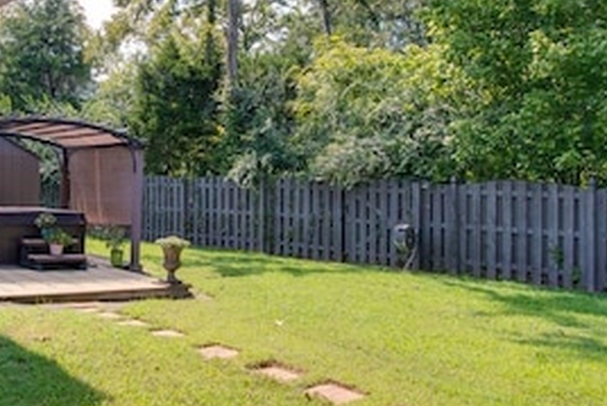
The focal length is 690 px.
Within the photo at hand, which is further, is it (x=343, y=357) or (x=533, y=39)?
(x=533, y=39)

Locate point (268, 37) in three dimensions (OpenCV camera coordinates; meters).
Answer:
(-1.51, -6.62, 27.84)

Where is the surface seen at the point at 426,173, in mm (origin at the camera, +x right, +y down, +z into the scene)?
(1939, -495, 12088)

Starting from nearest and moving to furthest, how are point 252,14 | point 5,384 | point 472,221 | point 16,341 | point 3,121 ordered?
1. point 5,384
2. point 16,341
3. point 3,121
4. point 472,221
5. point 252,14

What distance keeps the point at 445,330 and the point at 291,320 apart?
4.81 feet

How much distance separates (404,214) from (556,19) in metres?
3.67

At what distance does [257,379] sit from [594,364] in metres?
2.79

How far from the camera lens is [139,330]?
649 centimetres

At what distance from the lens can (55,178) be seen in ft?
59.5

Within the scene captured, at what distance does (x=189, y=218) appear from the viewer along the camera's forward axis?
15.6 m

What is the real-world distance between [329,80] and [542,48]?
15.7 feet

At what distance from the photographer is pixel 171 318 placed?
280 inches

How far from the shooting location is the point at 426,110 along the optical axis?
12.6 metres

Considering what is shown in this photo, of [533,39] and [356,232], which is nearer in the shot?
[533,39]

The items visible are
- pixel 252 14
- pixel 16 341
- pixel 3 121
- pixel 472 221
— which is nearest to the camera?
pixel 16 341

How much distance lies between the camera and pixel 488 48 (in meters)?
11.3

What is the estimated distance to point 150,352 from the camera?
5581mm

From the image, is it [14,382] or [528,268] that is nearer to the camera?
[14,382]

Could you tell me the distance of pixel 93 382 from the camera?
471 centimetres

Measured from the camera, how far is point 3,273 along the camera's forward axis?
934 centimetres

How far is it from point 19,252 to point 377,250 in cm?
597

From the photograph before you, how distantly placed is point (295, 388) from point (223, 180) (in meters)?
10.5

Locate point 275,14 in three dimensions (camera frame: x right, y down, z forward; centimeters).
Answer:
(-122, -741, 2743)
